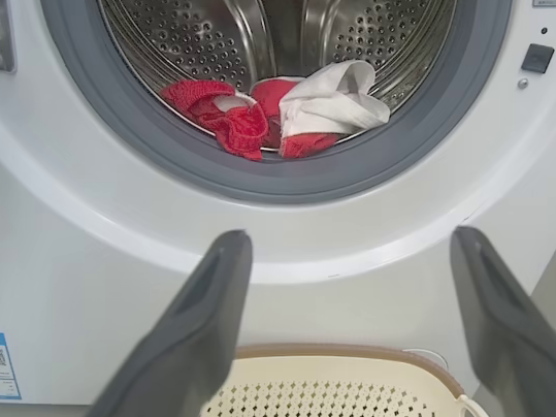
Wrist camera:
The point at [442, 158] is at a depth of 0.439 metres.
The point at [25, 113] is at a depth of 0.410 metres.
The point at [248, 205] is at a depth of 0.463 metres.
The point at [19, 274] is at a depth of 0.475 metres.
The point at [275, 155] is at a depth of 0.505 metres.
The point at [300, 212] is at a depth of 0.469 metres.
